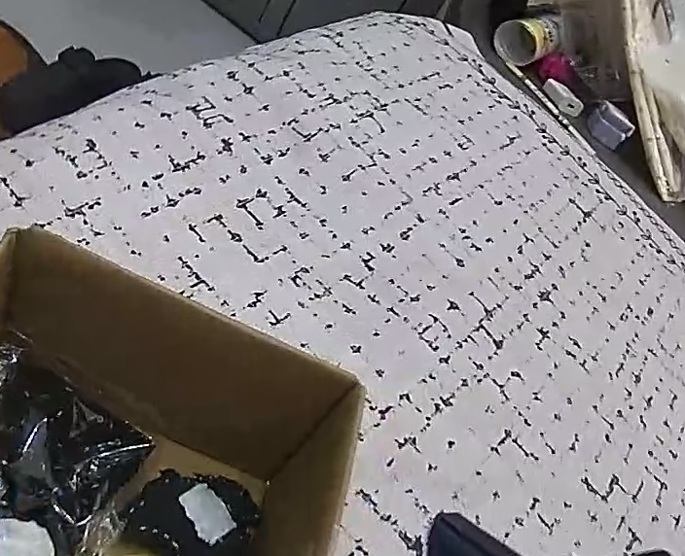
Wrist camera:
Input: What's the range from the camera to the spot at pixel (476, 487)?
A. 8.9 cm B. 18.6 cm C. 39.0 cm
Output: C
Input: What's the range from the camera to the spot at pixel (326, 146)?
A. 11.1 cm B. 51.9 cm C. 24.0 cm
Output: B
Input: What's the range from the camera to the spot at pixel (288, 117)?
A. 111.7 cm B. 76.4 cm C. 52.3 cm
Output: C
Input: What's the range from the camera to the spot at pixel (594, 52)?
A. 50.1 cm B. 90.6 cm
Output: B
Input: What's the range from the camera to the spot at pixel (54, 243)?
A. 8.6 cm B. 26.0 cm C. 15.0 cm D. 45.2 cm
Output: B
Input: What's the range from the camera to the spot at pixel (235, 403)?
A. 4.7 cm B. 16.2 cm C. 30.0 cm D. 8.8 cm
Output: C
